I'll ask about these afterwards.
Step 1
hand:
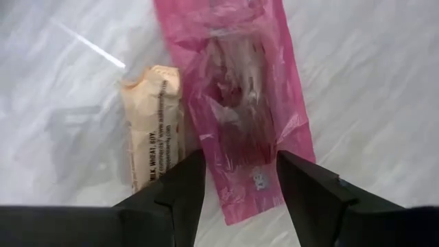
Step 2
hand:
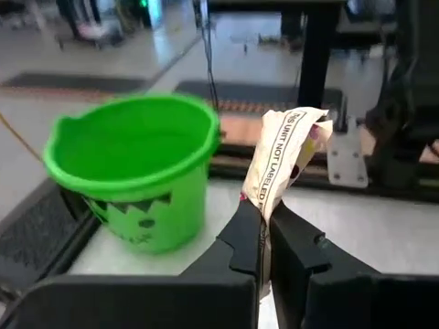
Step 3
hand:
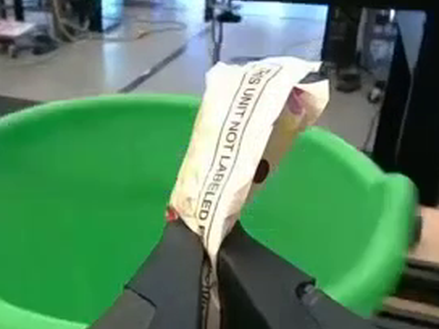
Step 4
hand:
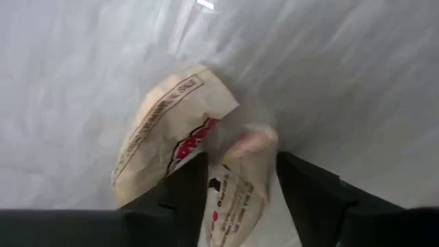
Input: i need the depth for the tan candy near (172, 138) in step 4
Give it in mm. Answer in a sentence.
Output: I'd estimate 86 mm.
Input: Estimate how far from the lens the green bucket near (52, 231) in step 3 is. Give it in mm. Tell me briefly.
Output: 247 mm, roughly.
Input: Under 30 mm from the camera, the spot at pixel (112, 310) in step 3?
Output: no
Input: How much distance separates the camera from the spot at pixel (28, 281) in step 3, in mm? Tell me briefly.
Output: 231 mm from the camera.
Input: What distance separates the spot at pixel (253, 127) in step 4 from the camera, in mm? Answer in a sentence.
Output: The camera is 99 mm from the spot at pixel (253, 127) in step 4.
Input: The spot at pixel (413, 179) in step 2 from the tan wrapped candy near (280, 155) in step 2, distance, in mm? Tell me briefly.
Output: ~370 mm
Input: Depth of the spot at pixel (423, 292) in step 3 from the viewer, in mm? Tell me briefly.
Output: Depth: 334 mm.
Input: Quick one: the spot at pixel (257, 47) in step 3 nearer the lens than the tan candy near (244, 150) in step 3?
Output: no
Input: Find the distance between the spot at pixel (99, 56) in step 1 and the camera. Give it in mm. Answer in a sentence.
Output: Its depth is about 77 mm.
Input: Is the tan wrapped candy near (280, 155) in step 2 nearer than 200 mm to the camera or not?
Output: yes
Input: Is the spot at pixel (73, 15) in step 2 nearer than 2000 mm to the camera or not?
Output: no
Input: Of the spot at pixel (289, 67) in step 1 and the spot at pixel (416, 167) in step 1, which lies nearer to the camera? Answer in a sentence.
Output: It's the spot at pixel (289, 67) in step 1.
